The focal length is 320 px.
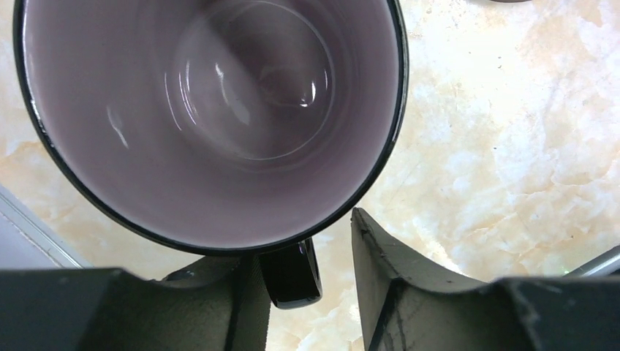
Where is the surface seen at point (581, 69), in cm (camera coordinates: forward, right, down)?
(16.8, 14.3, -5.7)

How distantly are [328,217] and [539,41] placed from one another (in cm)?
16.3

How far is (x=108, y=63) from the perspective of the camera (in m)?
0.090

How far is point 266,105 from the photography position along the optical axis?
142 mm

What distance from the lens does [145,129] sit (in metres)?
0.102

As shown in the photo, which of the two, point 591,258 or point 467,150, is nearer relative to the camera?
point 467,150

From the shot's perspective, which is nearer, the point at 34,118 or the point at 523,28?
the point at 34,118

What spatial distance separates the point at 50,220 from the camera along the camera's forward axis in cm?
17.8

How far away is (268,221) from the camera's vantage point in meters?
0.086

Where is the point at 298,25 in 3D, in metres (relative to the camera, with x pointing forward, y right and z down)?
(0.131, -0.007, -0.063)

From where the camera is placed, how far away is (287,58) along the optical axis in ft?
0.448

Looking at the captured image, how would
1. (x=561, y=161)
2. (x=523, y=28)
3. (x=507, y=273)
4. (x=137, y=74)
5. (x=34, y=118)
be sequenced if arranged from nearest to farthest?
(x=34, y=118), (x=137, y=74), (x=523, y=28), (x=561, y=161), (x=507, y=273)

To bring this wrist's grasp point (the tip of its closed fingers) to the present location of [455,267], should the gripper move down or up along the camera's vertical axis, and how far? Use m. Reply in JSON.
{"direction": "down", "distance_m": 0.039}

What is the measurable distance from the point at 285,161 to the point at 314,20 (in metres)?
0.058

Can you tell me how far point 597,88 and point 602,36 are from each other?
0.026 m

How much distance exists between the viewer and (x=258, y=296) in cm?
9.5

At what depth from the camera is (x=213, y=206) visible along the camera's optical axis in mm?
95

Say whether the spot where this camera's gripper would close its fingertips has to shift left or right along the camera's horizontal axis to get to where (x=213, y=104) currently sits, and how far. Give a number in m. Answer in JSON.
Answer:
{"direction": "left", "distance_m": 0.044}

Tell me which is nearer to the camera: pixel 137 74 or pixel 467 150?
pixel 137 74

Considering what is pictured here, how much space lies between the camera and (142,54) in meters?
0.103

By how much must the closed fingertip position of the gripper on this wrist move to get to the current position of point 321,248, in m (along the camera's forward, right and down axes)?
(0.042, 0.004, 0.025)

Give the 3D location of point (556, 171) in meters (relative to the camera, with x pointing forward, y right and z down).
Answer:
(0.184, 0.142, -0.002)

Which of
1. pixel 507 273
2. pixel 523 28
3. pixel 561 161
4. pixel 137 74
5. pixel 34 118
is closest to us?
pixel 34 118

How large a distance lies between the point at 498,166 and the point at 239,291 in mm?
169

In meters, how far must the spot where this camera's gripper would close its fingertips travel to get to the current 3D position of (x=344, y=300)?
0.084

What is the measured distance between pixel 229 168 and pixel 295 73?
0.051m
